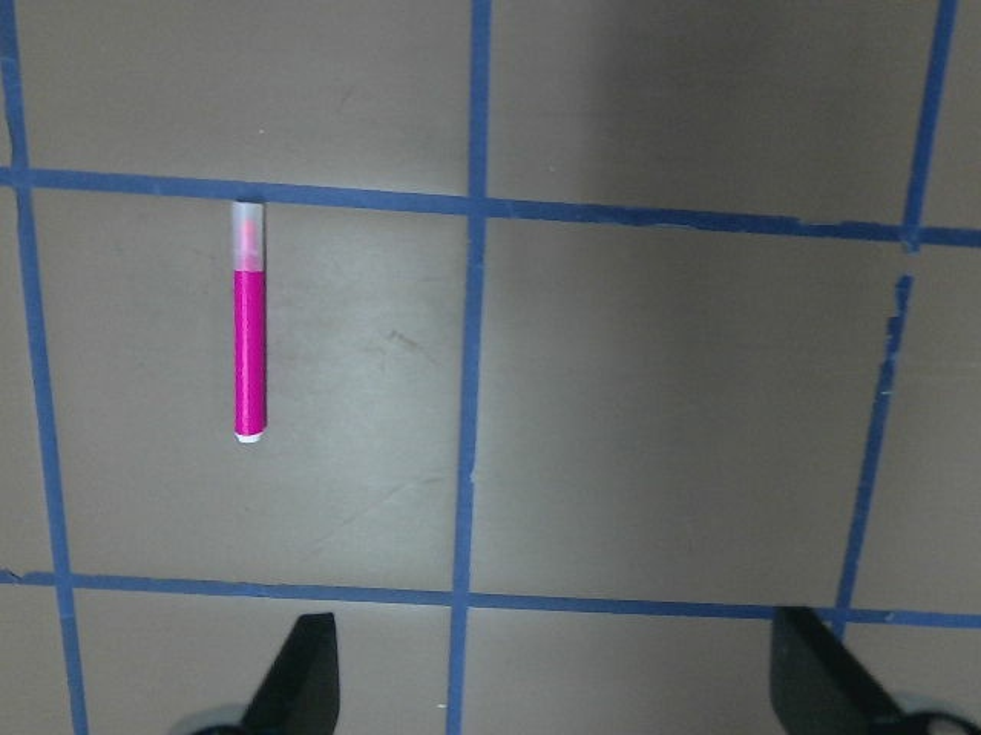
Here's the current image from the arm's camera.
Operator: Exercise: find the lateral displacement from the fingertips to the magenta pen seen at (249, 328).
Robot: 15.1 cm left.
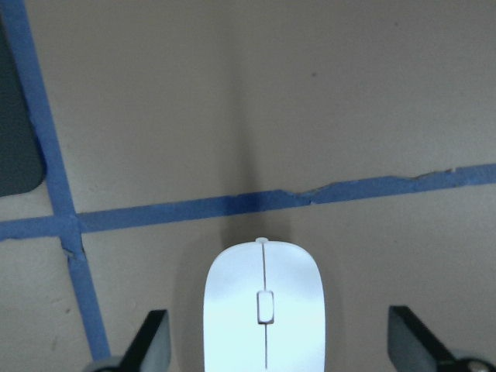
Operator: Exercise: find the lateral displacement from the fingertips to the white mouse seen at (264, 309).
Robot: 0.5 cm left.
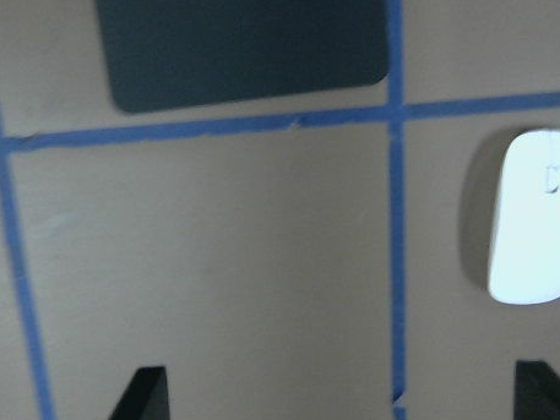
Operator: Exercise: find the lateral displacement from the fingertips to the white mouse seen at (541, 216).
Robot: 14.1 cm right.
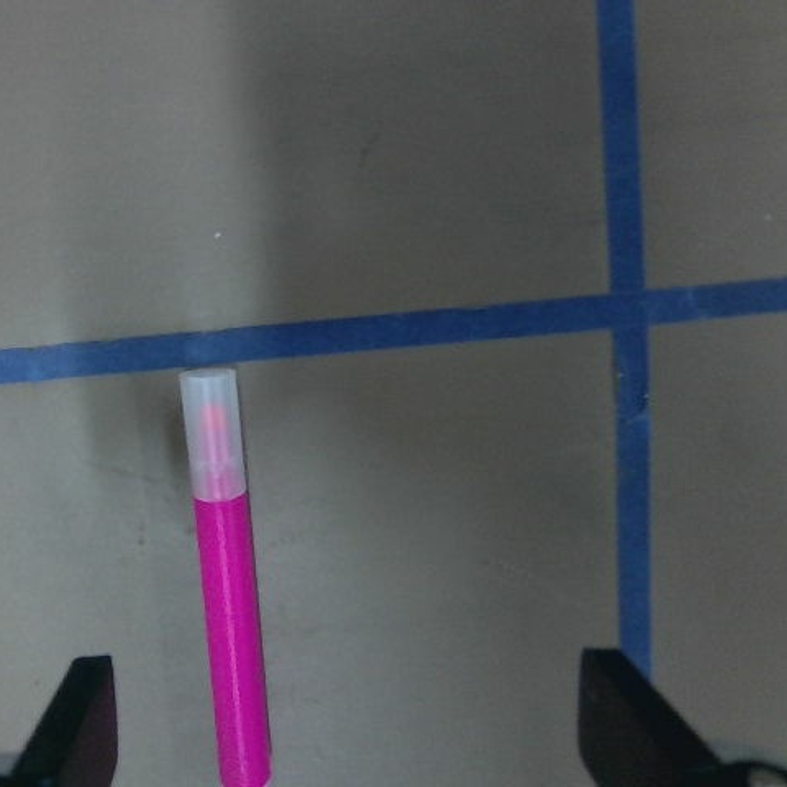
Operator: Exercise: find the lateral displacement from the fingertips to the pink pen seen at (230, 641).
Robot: 2.9 cm left.
